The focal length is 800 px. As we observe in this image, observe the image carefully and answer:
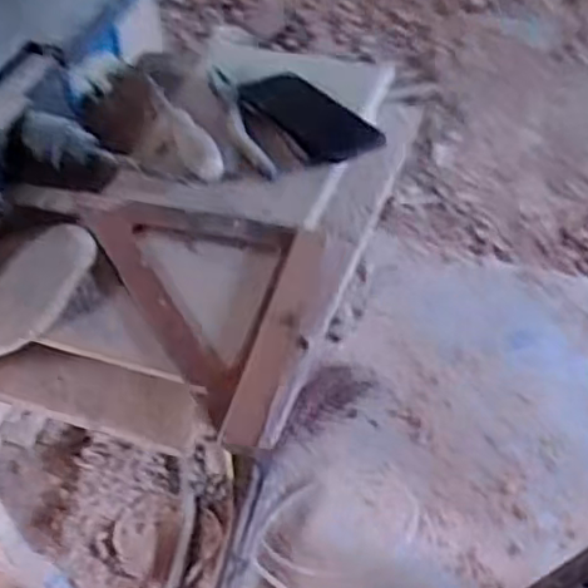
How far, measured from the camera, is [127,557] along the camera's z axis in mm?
1199

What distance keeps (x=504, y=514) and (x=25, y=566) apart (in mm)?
752

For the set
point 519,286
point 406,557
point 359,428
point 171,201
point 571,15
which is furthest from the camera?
point 571,15

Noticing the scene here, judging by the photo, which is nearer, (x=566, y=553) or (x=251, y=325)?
(x=251, y=325)

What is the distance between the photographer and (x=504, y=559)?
4.085 feet

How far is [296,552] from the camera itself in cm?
119.7

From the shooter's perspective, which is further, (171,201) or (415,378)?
(415,378)

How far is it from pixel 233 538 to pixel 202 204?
66.8 centimetres

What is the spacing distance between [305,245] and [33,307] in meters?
0.237

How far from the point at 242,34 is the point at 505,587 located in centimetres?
142.1

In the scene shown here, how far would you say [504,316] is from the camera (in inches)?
63.01

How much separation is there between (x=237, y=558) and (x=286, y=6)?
1.373 meters

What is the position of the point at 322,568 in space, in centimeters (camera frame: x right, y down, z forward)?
(4.4, 41.6, 118.3)

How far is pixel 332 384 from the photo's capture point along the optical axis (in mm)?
1395

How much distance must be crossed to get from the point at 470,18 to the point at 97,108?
1.352 metres

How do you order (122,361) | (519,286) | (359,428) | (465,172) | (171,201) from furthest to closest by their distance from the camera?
(465,172), (519,286), (359,428), (171,201), (122,361)

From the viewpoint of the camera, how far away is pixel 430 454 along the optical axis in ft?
4.502

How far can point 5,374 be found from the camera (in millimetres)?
656

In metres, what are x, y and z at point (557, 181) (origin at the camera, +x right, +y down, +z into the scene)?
(0.591, -0.248, 1.899)

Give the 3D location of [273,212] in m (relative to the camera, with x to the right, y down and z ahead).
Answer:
(-0.020, -0.074, 0.765)

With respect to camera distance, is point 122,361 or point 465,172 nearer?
point 122,361

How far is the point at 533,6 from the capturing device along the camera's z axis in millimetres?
2086

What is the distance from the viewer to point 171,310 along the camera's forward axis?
66.0cm
